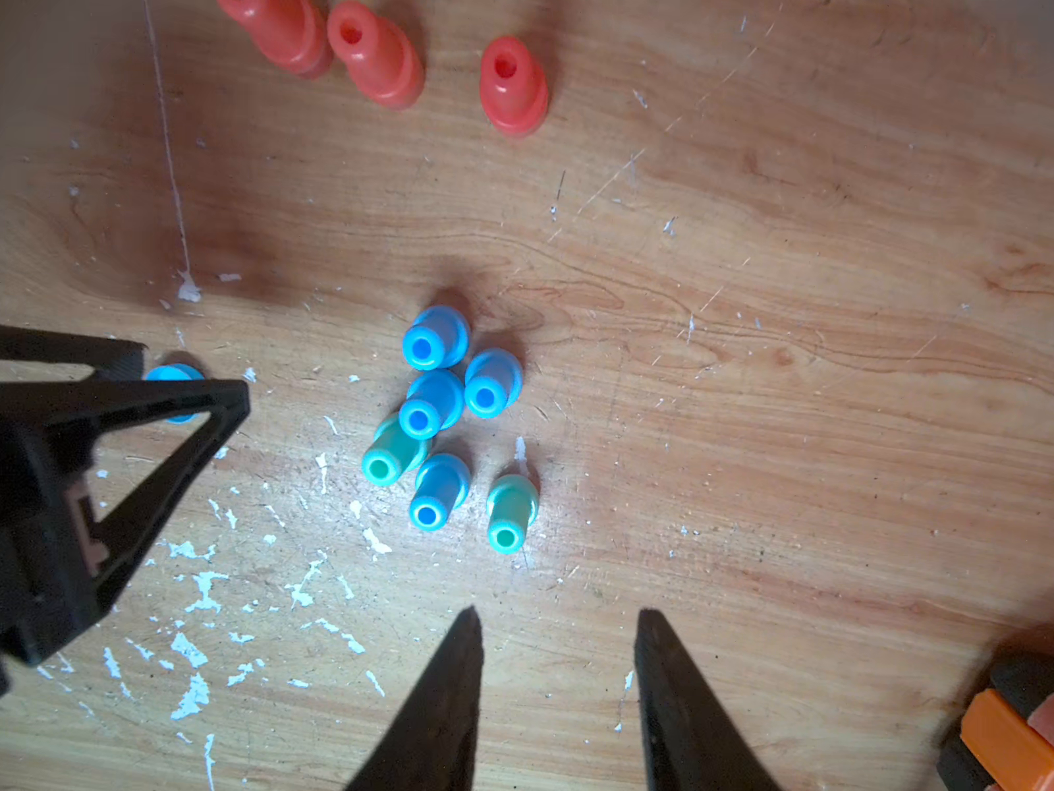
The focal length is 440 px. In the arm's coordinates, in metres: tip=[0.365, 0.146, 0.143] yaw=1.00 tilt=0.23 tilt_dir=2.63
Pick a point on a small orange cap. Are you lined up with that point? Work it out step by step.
Small orange cap: pixel (370, 42)
Spot straight below the gripper: (568, 429)
Error right in the image ≈ -0.066 m
Error up in the image ≈ 0.140 m
Image right, in the arm's axes = (cos(yaw), sin(yaw)) = (cos(1.00), sin(1.00)) = (0.540, 0.841)
Image up, in the arm's axes = (-sin(yaw), cos(yaw)) = (-0.841, 0.540)
Move = error right × image right + error up × image up = -0.066 × (0.540, 0.841) + 0.140 × (-0.841, 0.540) = (-0.153, 0.020) m
New position = tip + move = (0.365, 0.146) + (-0.153, 0.020) = (0.212, 0.166) m
Length of the move = √((-0.153)² + 0.020²) = 0.154 m
Lined up (within 0.02 m)? 0.154 ≥ 0.02, so no
